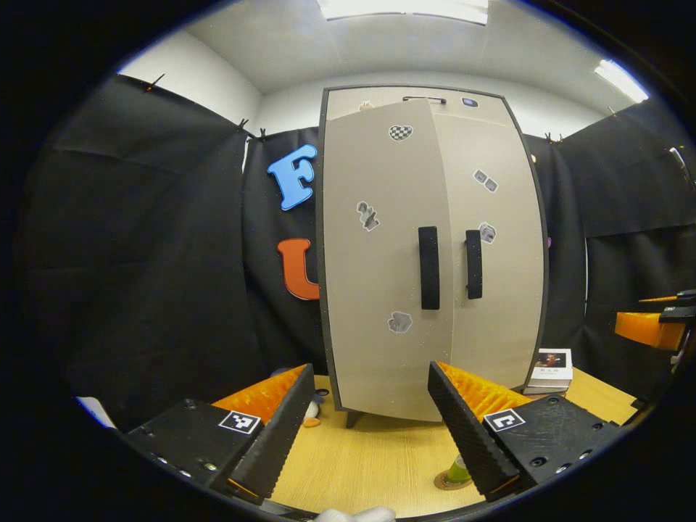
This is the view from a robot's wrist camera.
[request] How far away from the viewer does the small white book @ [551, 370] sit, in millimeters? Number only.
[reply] 418
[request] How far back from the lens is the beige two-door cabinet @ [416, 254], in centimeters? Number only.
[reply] 37.2
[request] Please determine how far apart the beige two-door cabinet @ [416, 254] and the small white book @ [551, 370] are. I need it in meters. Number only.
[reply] 0.632
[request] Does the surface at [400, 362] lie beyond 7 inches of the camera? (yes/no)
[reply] Yes
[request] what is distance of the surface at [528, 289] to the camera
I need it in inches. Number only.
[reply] 14.7
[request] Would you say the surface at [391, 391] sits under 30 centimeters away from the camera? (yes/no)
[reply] No
